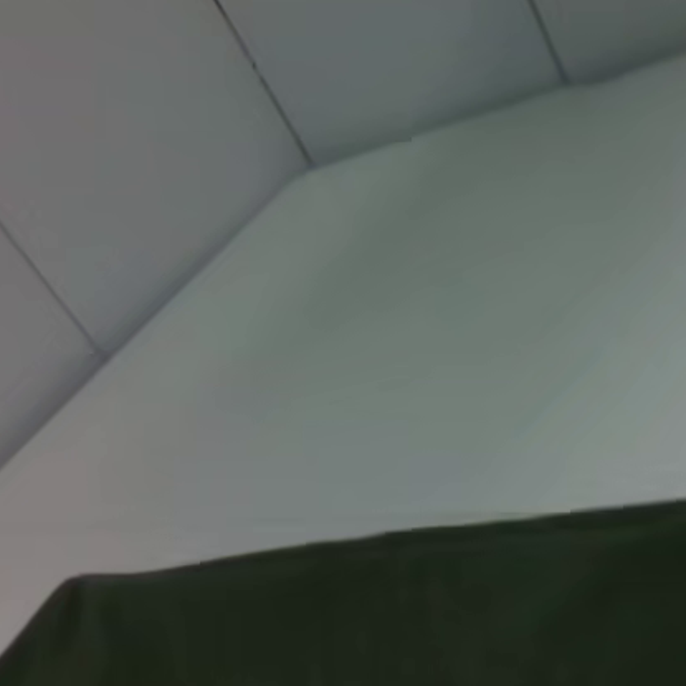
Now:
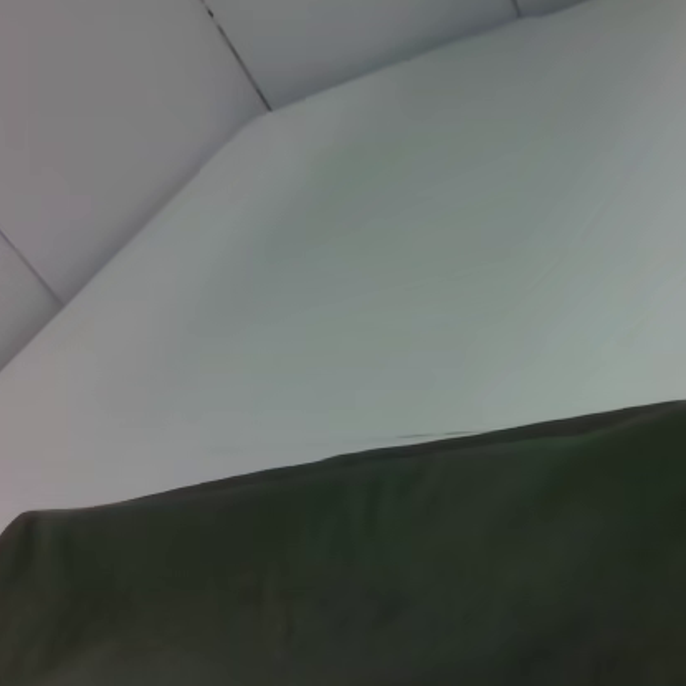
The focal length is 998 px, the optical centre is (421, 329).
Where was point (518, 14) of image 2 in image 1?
[565, 81]
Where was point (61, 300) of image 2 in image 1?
[105, 354]
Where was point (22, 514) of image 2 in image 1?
[70, 578]
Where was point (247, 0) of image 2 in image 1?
[293, 62]
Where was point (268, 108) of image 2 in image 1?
[311, 164]
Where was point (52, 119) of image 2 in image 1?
[101, 178]
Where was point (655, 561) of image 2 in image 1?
out of view
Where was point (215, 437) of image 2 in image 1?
[261, 506]
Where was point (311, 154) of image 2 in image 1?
[354, 214]
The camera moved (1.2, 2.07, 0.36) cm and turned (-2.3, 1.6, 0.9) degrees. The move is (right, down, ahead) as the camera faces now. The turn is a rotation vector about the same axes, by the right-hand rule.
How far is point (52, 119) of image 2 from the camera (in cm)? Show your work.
Same point in image 1: (101, 178)
Lens distortion: small
Without the rotation = (101, 178) rotated by (2.3, -1.6, -0.9) degrees = (65, 140)
Disparity in y = 140 - 119 = 21 px
Pixels from centre = 140 - 329 = -189 px
Depth = (focal length * move down - pixels from centre * move ahead) / disparity = (998 * 2.07 - (-189) * 0.36) / 21 = (2065.86 - (-68.04)) / 21 = 2133.9 / 21 = 101.6 cm
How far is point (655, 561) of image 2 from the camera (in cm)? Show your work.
Same point in image 1: out of view, so can't triangulate
Depth by eye ~ 35.8 cm
